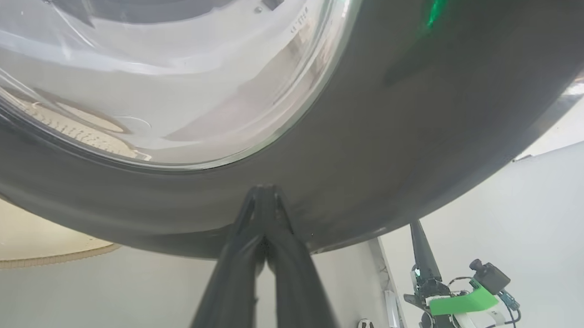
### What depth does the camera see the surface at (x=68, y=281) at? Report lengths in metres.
approx. 0.436 m

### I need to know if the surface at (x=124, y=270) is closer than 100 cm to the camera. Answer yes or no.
yes

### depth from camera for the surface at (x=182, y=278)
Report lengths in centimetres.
approx. 61.3 cm

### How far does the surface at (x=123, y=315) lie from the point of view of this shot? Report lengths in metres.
approx. 0.483 m

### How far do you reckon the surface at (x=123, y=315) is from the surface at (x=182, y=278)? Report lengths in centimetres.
approx. 14.6 cm

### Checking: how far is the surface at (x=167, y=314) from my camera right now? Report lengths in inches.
approx. 21.7 in

